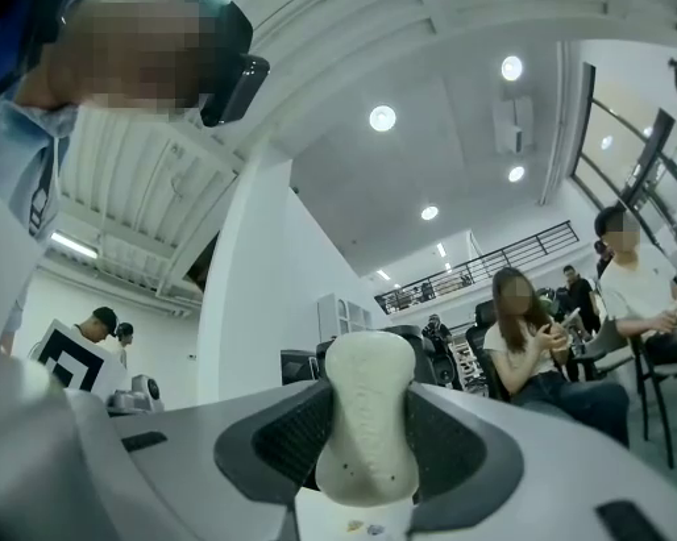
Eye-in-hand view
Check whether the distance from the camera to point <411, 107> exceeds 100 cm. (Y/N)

Y

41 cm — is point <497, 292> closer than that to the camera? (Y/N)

N

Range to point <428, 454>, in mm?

The camera is 68 mm from point <428, 454>.

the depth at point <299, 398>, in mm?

It's 83 mm away.

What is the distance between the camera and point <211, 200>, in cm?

Its depth is about 174.8 cm.

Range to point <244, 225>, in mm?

833 mm.

